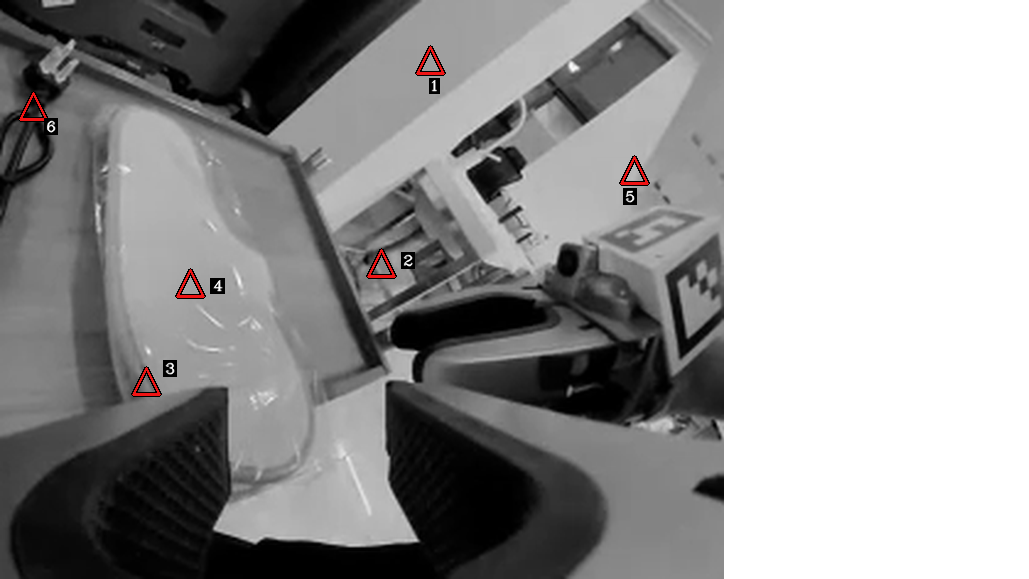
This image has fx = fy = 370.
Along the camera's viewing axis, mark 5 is 453.6 centimeters out.
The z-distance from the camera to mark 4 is 20.8 centimeters.
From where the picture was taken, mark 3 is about 16.0 centimeters away.
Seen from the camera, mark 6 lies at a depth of 16.4 centimeters.
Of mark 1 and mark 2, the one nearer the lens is mark 1.
